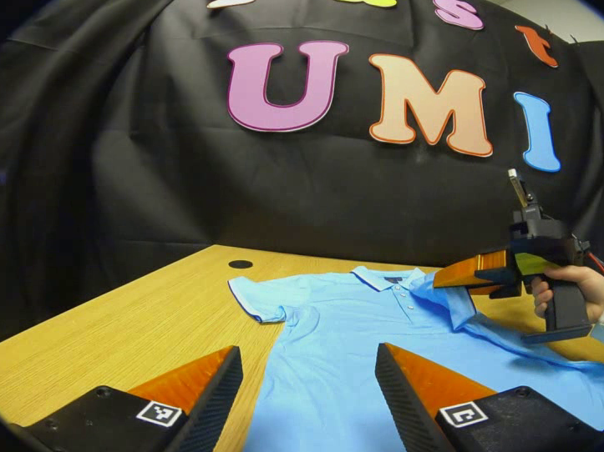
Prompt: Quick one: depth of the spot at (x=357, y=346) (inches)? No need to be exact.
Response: 11 inches

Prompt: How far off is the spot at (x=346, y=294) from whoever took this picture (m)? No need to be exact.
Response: 0.45 meters

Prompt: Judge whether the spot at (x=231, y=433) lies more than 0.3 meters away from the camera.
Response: no

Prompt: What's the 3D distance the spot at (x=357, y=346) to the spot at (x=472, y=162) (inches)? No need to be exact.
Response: 23 inches

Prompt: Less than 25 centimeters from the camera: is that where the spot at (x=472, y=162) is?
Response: no

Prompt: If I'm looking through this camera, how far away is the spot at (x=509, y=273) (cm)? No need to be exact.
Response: 24 centimeters

